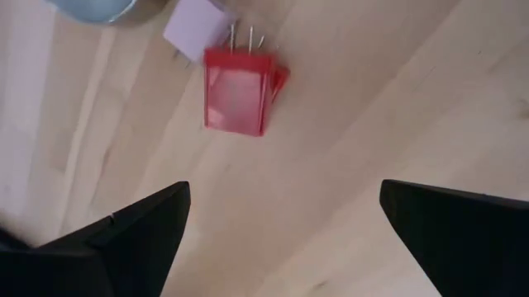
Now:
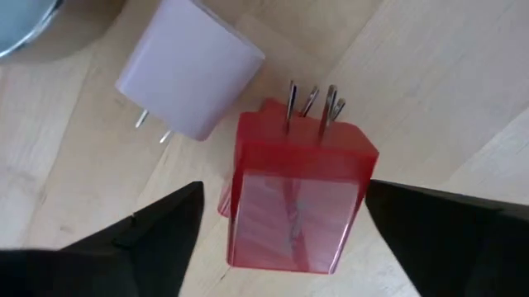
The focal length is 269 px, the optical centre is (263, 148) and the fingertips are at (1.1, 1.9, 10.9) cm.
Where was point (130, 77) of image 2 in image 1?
[168, 28]
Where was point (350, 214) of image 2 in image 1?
[258, 90]
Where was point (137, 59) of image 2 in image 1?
[171, 19]
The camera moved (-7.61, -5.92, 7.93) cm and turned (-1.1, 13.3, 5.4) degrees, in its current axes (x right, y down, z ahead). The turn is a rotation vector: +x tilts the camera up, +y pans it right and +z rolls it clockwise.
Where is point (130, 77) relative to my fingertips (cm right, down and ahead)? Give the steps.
In image 1: (168, 28)
Lens distortion: small
Corrected for the turn = (168, 28) rotated by (1.1, -13.3, -5.4) degrees = (75, 20)
Parallax in y = 20 - 77 = -57 px
Pixels from centre = 20 - 148 = -128 px
Depth = (focal length × move down - pixels from centre × move ahead) / parallax = (269 × (-5.92) - (-128) × 7.93) / (-57) = (-1592.48 - (-1015.04)) / (-57) = -577.44 / (-57) = 10.1 cm
Right of the camera = (x - centre x) × depth / focal length = (130 - 263) × 10.1 / 269 = -5.0 cm
Down from the camera = (y - centre y) × depth / focal length = (77 - 148) × 10.1 / 269 = -2.7 cm
From the fingertips = (right, down, depth) - fingertips = (-5.0, -2.7, 10.1) - (1.1, 1.9, 10.9) = (-6.1, -4.6, -0.8) cm
Is that point where the fingertips would close? no
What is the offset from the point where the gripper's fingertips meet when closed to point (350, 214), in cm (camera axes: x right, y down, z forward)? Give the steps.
In image 1: (258, 90)
Lens distortion: small
Corrected for the turn = (258, 90) rotated by (1.1, -13.3, -5.4) degrees = (188, 86)
Parallax in x = 188 - 350 = -162 px
Pixels from centre = 188 - 263 = -75 px
Depth = (focal length × move right - pixels from centre × move ahead) / parallax = (269 × (-7.61) - (-75) × 7.93) / (-162) = (-2047.09 - (-594.75)) / (-162) = -1452.34 / (-162) = 9.0 cm
Right of the camera = (x - centre x) × depth / focal length = (350 - 263) × 9.0 / 269 = 2.9 cm
Down from the camera = (y - centre y) × depth / focal length = (214 - 148) × 9.0 / 269 = 2.2 cm
From the fingertips = (right, down, depth) - fingertips = (2.9, 2.2, 9.0) - (1.1, 1.9, 10.9) = (1.8, 0.3, -1.9) cm
Is that point where the fingertips would close? yes
